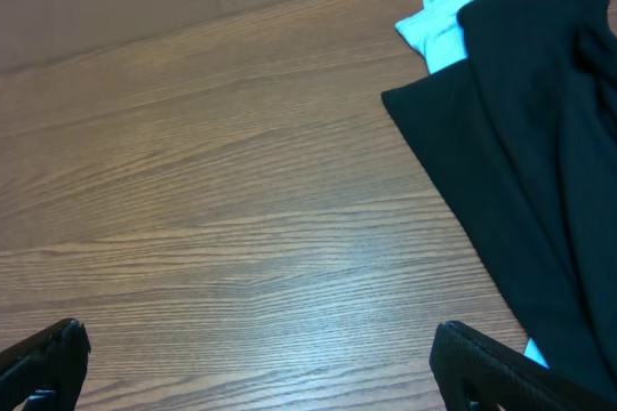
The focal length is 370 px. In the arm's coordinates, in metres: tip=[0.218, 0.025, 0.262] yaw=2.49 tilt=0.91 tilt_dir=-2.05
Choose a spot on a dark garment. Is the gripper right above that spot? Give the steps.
Dark garment: at (512, 121)
Spot straight below the gripper: (323, 376)
Gap right in the image ≈ 0.211 m
Gap up in the image ≈ 0.241 m
Image right, in the arm's axes = (cos(yaw), sin(yaw)) = (cos(2.49), sin(2.49)) = (-0.795, 0.606)
Image up, in the arm's axes = (-sin(yaw), cos(yaw)) = (-0.606, -0.795)
Move = gap right · image right + gap up · image up = 0.211 · (-0.795, 0.606) + 0.241 · (-0.606, -0.795) = (-0.314, -0.064) m
Target = tip + move = (0.218, 0.025) + (-0.314, -0.064) = (-0.096, -0.039) m
Length of the move = √((-0.314)² + (-0.064)²) = 0.320 m
Lined up (within 0.02 m)? 0.320 ≥ 0.02, so no
